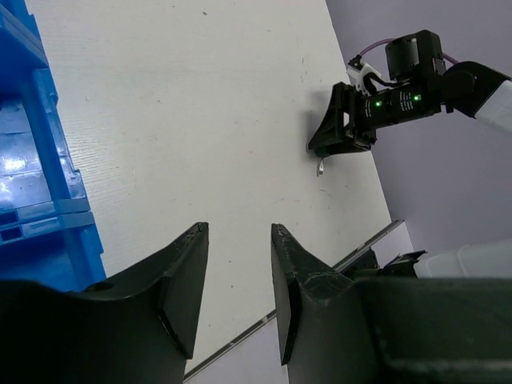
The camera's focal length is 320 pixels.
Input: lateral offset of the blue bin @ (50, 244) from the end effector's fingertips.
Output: 7.6 inches to the left to line up with the blue bin.
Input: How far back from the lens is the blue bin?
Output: 12.1 inches, roughly.
